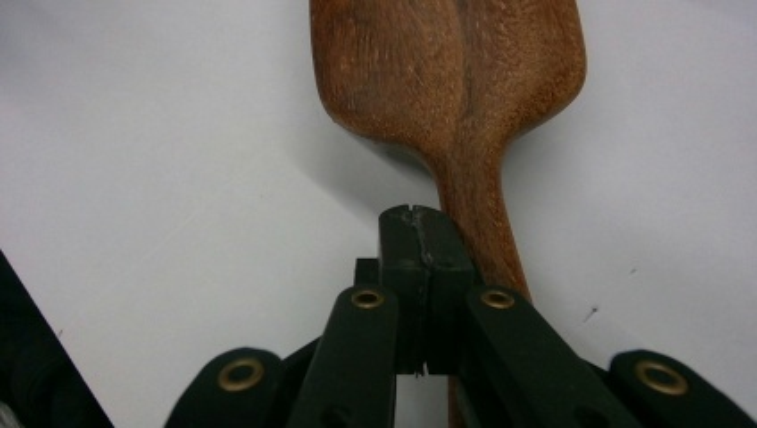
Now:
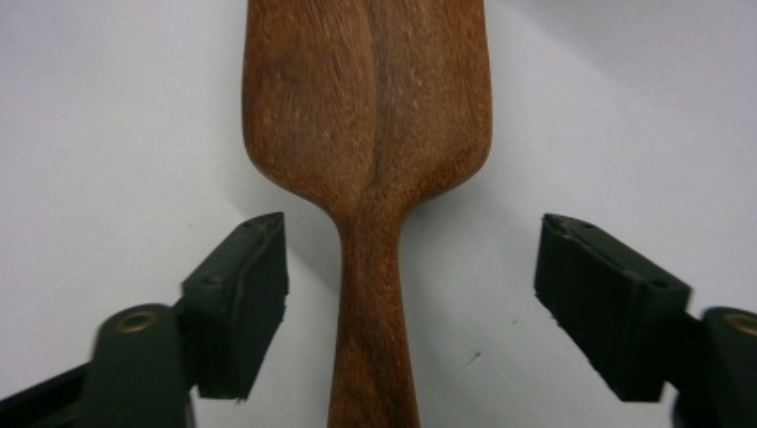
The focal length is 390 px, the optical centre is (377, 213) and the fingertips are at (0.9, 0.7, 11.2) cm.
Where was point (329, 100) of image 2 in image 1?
[408, 35]
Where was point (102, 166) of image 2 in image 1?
[173, 149]
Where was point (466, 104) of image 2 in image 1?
[556, 23]
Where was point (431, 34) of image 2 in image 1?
out of view
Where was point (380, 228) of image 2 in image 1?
[482, 160]
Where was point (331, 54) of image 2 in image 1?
out of view
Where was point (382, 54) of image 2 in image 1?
out of view
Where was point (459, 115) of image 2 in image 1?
[551, 34]
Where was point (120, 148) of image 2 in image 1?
[189, 131]
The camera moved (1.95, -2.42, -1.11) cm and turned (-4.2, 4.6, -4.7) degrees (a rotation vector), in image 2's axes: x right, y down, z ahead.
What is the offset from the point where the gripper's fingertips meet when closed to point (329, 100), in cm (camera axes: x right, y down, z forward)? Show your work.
In image 1: (408, 35)
Lens distortion: small
Corrected for the turn = (408, 35) rotated by (4.2, -4.6, 4.7) degrees = (393, 2)
Parallax in y = 2 - 100 = -98 px
Pixels from centre = 2 - 213 = -211 px
Depth = (focal length * move down - pixels from centre * move ahead) / parallax = (390 * (-2.42) - (-211) * (-1.11)) / (-98) = (-943.8 - 234.21) / (-98) = -1178.01 / (-98) = 12.0 cm
Right of the camera = (x - centre x) * depth / focal length = (329 - 377) * 12.0 / 390 = -1.5 cm
Down from the camera = (y - centre y) * depth / focal length = (100 - 213) * 12.0 / 390 = -3.5 cm
From the fingertips = (right, down, depth) - fingertips = (-1.5, -3.5, 12.0) - (0.9, 0.7, 11.2) = (-2.4, -4.2, 0.8) cm
Between the fingers? no
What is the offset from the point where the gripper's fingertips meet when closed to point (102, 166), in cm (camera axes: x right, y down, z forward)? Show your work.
In image 1: (173, 149)
Lens distortion: small
Corrected for the turn = (173, 149) rotated by (4.2, -4.6, 4.7) degrees = (135, 96)
Parallax in y = 96 - 166 = -70 px
Pixels from centre = 96 - 213 = -117 px
Depth = (focal length * move down - pixels from centre * move ahead) / parallax = (390 * (-2.42) - (-117) * (-1.11)) / (-70) = (-943.8 - 129.87) / (-70) = -1073.67 / (-70) = 15.3 cm
Right of the camera = (x - centre x) * depth / focal length = (102 - 377) * 15.3 / 390 = -10.8 cm
Down from the camera = (y - centre y) * depth / focal length = (166 - 213) * 15.3 / 390 = -1.8 cm
From the fingertips = (right, down, depth) - fingertips = (-10.8, -1.8, 15.3) - (0.9, 0.7, 11.2) = (-11.7, -2.5, 4.1) cm
Between the fingers? no
